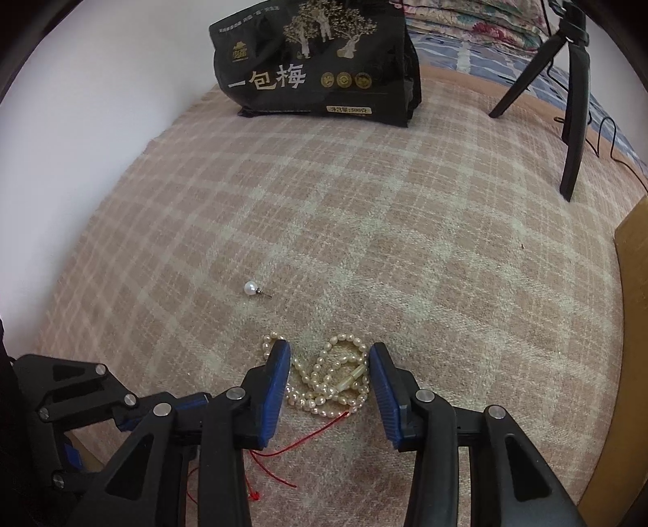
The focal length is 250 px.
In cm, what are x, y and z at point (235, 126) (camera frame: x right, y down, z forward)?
(-11.0, -17.5, 26.9)

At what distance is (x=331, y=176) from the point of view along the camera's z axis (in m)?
0.182

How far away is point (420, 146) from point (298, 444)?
8.95 inches

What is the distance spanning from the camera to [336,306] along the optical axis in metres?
0.131

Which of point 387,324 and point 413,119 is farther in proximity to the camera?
point 413,119

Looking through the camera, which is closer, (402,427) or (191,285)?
(402,427)

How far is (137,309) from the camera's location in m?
0.162

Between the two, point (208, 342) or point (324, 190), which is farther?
point (324, 190)

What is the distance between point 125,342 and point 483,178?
0.316 meters

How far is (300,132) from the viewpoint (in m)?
0.227

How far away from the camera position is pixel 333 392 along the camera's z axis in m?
0.108

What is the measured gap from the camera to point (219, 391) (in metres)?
0.120

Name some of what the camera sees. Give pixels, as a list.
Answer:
- black bag [316, 60]

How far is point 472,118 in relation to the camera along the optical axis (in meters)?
0.199

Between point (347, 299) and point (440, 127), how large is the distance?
191mm

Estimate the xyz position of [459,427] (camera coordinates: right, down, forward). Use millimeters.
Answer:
(44, 52, 59)

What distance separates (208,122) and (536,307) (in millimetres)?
429

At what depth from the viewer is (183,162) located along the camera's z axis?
255 mm
